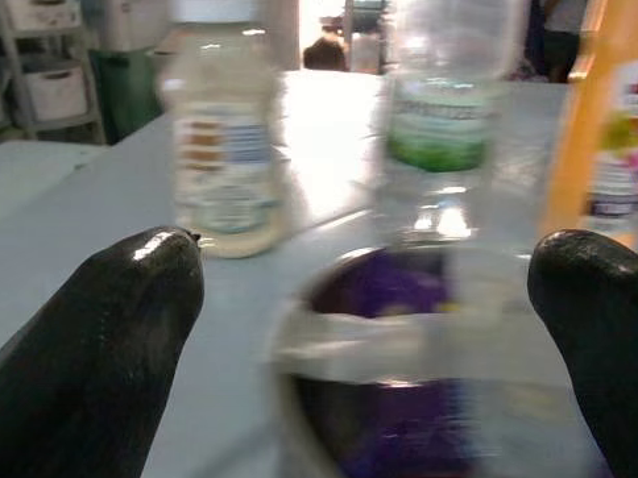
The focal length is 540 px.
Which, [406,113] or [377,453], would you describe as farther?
[406,113]

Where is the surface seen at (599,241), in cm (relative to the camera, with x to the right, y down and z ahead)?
(4.5, 0.0, 8.4)

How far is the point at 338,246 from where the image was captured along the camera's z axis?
0.32 m

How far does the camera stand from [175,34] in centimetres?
25.8

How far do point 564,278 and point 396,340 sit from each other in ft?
0.38

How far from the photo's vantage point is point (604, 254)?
0.08 metres

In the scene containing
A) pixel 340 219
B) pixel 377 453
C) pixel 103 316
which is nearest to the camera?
pixel 103 316

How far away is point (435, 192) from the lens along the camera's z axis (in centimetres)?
28.7

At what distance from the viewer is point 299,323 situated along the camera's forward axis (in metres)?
0.20

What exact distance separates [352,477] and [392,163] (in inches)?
7.01

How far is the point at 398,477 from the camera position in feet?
0.52

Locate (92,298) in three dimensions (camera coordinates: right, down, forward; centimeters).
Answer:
(-2.9, 0.7, 6.9)

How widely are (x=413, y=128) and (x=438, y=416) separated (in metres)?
0.16

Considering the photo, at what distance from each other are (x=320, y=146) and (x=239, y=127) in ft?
0.76

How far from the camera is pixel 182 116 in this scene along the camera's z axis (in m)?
0.27

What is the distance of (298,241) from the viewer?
1.083 feet

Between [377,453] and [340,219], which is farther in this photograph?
[340,219]

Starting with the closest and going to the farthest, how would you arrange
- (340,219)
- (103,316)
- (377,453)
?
(103,316)
(377,453)
(340,219)

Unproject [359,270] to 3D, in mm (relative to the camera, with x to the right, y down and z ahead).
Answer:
(18, 14, 236)

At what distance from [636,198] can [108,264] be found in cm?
28.8

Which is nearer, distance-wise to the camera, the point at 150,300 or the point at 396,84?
the point at 150,300

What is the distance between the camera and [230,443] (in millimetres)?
194

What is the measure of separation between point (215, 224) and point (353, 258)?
9.0 centimetres
